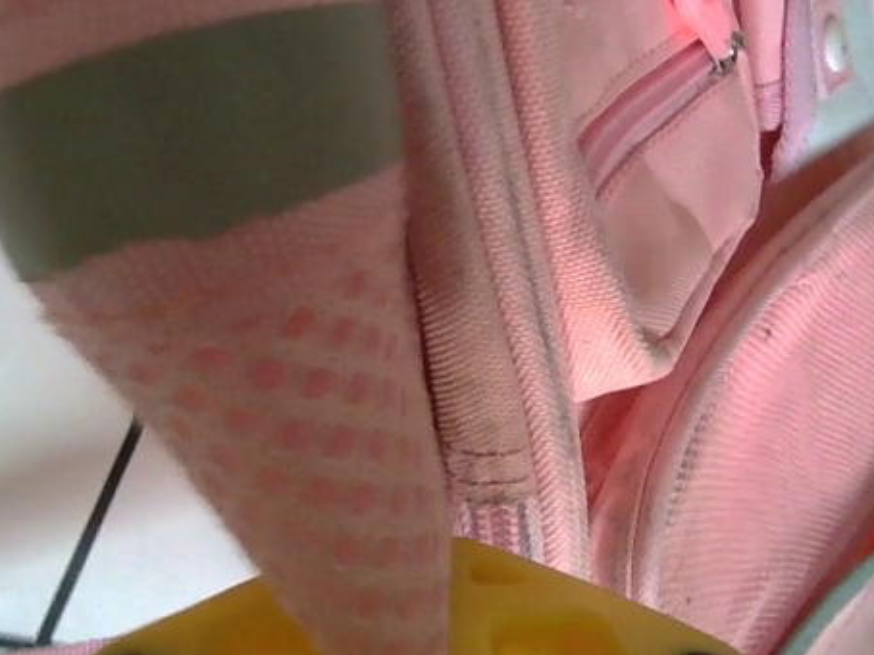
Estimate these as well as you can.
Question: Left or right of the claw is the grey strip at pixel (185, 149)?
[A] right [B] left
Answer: B

